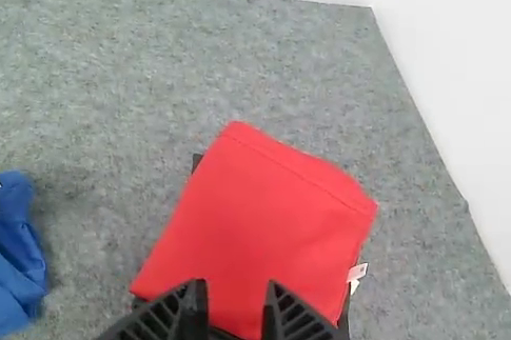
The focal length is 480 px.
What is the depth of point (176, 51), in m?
0.480
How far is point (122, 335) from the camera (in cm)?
10.5
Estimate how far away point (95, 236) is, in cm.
36.5
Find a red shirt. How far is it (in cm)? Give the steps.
Pixel: (257, 217)
Opposite edges: (178, 203), (347, 282)
Span in the image = sqrt((347 - 178)^2 + (282 - 203)^2) = 187 px
True span: about 13.6 cm
Distance = focal length * true span / span in the image = 480 * 13.6 / 187 = 34.9 cm
